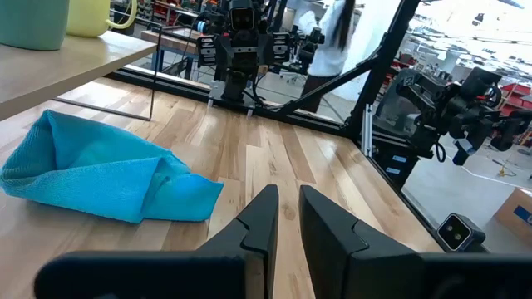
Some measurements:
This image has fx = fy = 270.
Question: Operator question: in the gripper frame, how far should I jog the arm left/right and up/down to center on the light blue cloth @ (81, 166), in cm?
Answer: 22.7 to the left, then 6.7 down

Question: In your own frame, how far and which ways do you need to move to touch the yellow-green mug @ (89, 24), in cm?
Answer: 25.4 to the left, then 9.5 up, then 30.2 forward

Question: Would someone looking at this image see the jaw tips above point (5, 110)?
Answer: no

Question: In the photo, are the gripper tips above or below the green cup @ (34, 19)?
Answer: below

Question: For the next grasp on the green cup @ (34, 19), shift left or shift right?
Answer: left

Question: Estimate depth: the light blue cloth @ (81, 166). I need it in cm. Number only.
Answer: 31.0

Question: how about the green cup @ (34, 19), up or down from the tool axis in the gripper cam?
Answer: up

